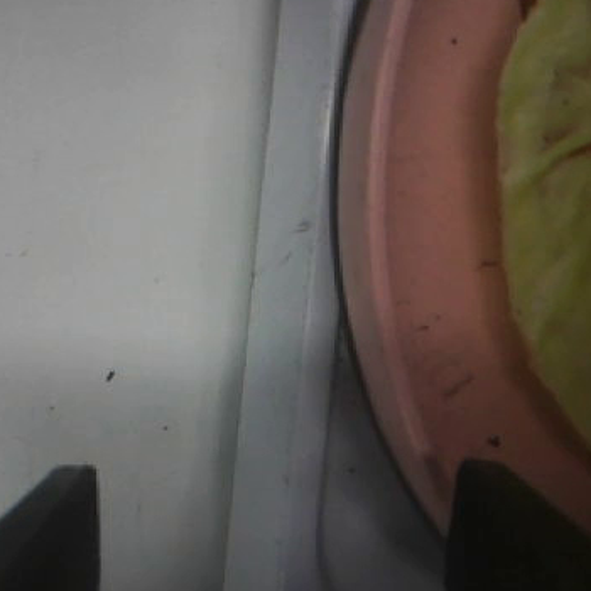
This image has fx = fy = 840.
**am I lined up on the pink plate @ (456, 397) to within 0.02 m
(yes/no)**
No.

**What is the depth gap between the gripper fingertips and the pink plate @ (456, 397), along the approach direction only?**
Approx. 0.055 m.

